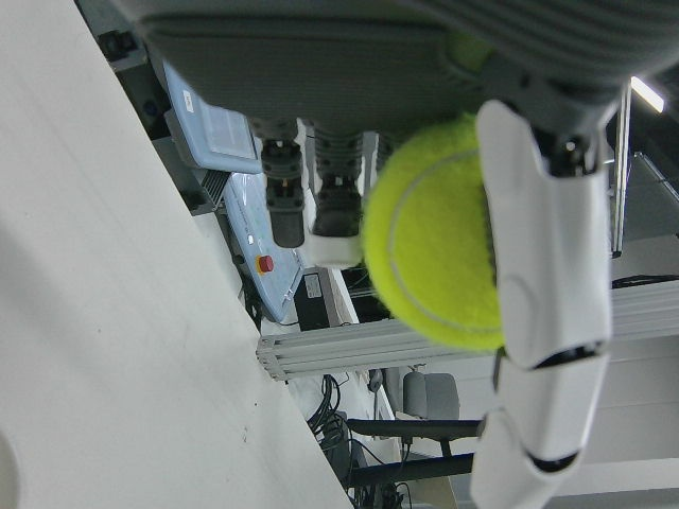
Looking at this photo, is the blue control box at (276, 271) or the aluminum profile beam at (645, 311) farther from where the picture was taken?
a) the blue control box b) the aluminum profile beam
a
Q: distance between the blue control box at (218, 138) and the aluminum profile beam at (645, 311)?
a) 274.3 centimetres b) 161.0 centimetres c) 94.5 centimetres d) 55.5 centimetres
d
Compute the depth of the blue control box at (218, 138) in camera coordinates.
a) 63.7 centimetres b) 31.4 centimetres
a
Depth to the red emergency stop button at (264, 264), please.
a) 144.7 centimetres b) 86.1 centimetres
b
